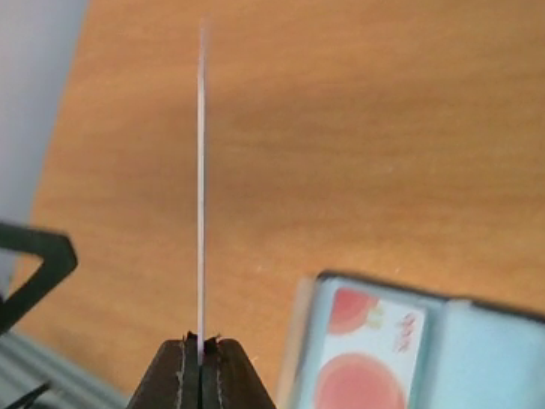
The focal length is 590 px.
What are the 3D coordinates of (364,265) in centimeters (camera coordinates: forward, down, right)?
(36.4, 3.6, 5.4)

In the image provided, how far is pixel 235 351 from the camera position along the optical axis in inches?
3.40

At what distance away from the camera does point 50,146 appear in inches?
26.16

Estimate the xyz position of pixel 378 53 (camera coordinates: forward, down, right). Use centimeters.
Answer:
(39.1, -9.9, 6.8)

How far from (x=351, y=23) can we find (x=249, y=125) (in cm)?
10.6

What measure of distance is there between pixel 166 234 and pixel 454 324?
25.3 centimetres

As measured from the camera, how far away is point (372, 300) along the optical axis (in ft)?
1.12

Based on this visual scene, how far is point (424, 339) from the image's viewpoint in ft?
1.05

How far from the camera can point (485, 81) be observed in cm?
34.0

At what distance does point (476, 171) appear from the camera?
1.090ft

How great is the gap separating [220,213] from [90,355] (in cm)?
19.0

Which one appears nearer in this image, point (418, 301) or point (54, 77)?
point (418, 301)

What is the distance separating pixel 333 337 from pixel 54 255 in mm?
178

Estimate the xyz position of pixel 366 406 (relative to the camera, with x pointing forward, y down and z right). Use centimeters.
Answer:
(33.0, 10.7, 4.9)

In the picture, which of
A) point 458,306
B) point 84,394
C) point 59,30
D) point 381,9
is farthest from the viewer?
point 59,30

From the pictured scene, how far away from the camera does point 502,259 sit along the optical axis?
1.031ft

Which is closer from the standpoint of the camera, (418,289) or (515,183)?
(515,183)

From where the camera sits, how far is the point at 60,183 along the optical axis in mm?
627

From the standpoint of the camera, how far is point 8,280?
2.232 ft

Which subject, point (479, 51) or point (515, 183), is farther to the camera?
point (479, 51)

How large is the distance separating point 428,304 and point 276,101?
0.19 m

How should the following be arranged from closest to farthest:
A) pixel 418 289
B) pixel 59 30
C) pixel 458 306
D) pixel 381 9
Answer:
1. pixel 458 306
2. pixel 418 289
3. pixel 381 9
4. pixel 59 30

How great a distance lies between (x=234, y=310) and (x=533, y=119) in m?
0.23
